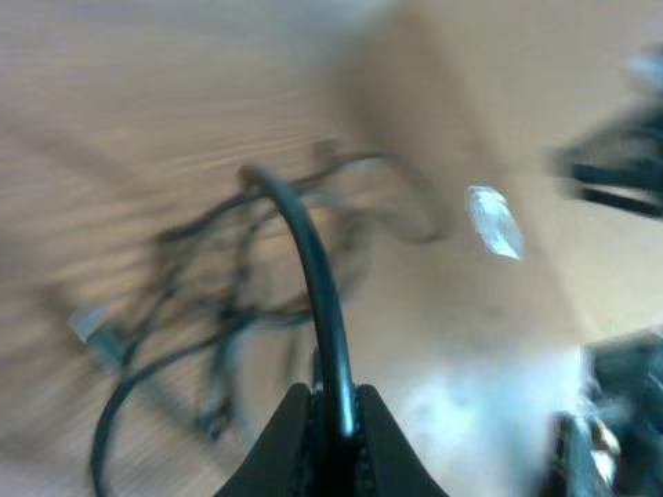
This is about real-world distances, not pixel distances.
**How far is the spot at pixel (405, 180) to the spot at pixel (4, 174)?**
40.6 cm

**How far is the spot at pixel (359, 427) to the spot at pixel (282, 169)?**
31.9 cm

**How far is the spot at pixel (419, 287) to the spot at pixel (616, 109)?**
58.6 cm

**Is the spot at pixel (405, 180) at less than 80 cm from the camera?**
yes

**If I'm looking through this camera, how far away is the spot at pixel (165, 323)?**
24.5 cm

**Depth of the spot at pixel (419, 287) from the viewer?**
46.4 cm

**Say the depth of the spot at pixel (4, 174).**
21.4 cm

